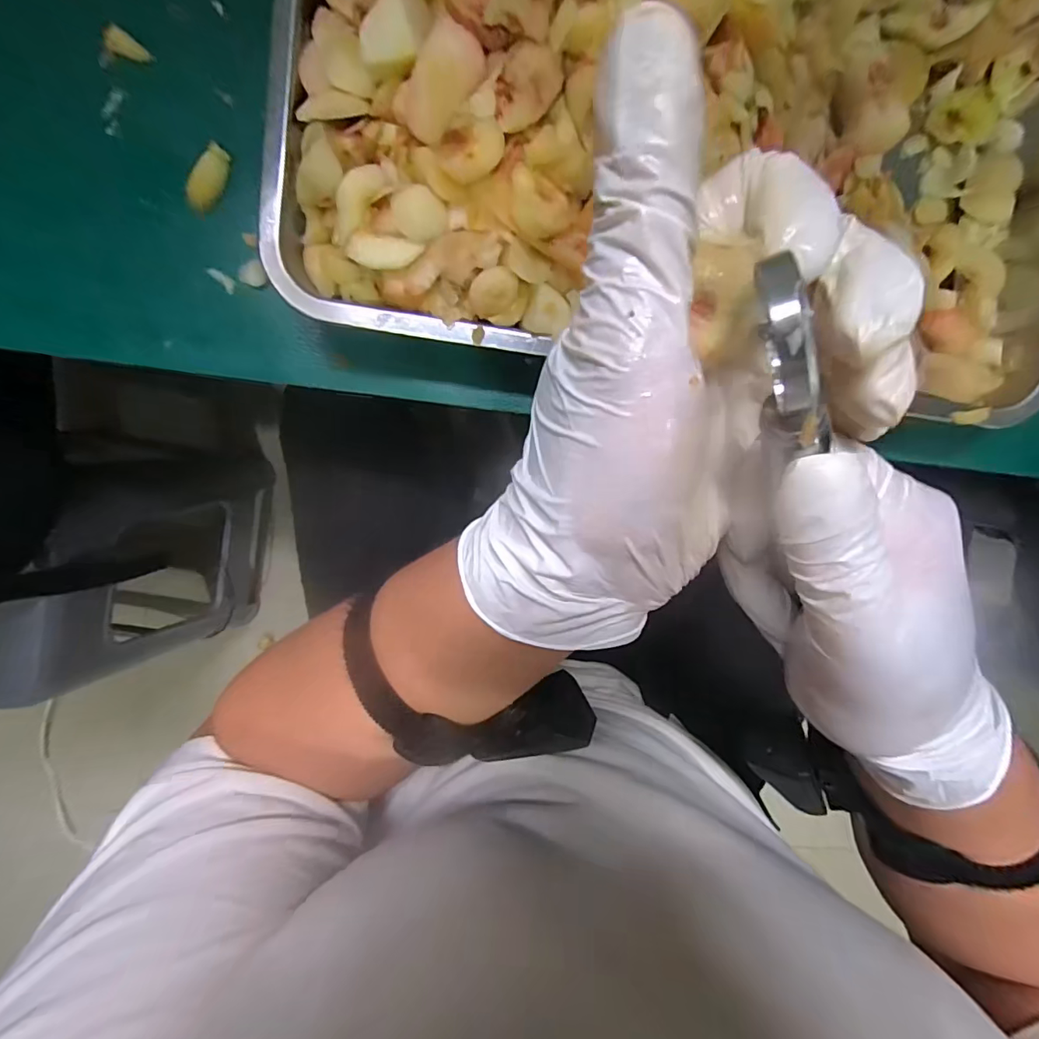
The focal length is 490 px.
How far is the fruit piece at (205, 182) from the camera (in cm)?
31.4
